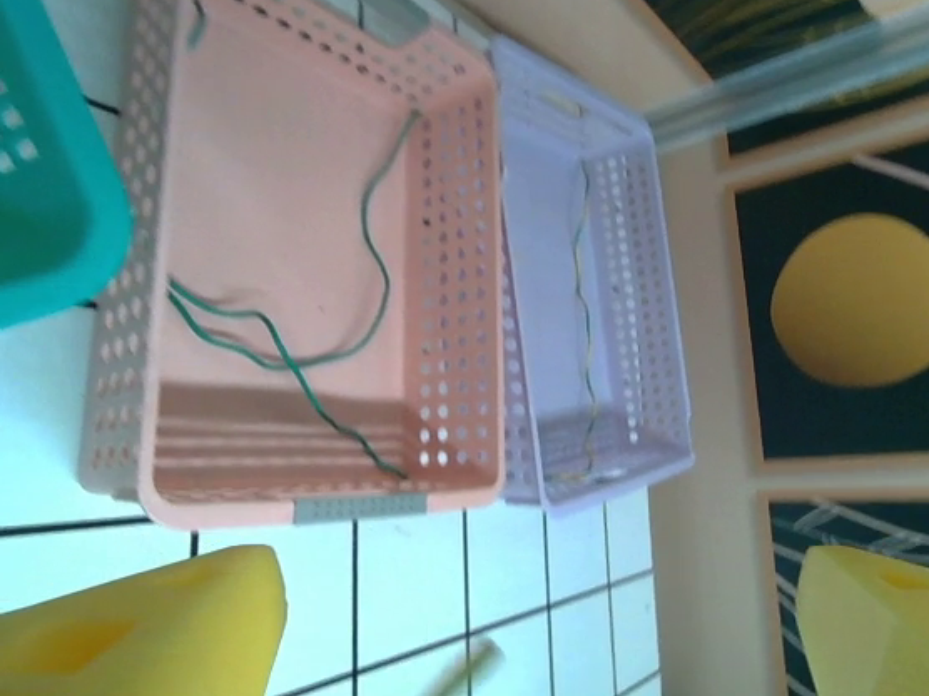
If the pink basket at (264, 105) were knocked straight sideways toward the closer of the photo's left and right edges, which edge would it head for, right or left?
Left.
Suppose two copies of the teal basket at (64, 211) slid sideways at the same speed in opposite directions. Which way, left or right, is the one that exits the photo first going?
Left.
